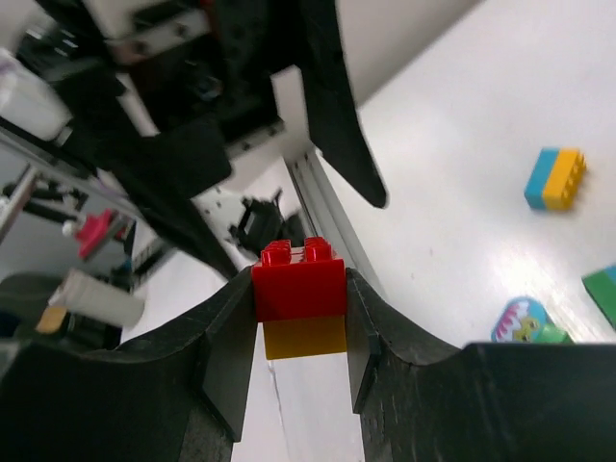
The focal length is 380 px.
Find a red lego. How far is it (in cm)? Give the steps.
Location: (300, 281)
Edges: (253, 282), (345, 275)
Apparent size = √((345 − 253)² + (282 − 275)²) = 92 px
Real size ≈ 3.2 cm
Distance from the camera = focal length × real size ÷ apparent size = 380 × 3.2 ÷ 92 = 13.2 cm
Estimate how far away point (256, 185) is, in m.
0.882
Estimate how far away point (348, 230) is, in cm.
63.1
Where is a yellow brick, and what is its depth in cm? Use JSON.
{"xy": [313, 336], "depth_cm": 13.7}
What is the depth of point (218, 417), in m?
0.087
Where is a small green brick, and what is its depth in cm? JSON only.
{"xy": [600, 286], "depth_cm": 34.0}
